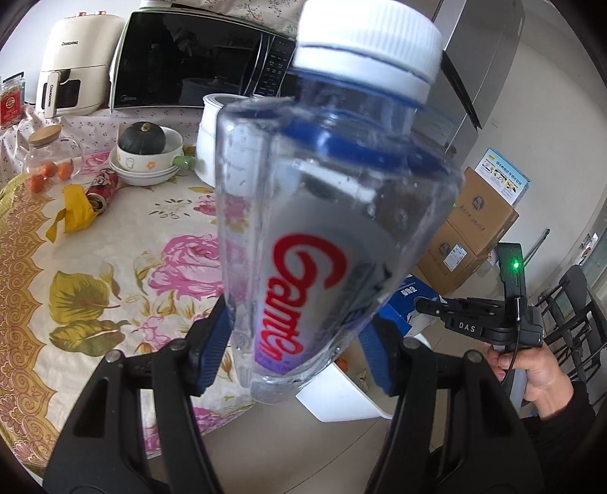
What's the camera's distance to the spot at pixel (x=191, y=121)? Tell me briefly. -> 0.530 meters, roughly.
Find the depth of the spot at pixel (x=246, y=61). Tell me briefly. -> Close to 0.457 meters.
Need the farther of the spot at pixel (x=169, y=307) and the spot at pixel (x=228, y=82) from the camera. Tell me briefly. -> I think the spot at pixel (x=228, y=82).
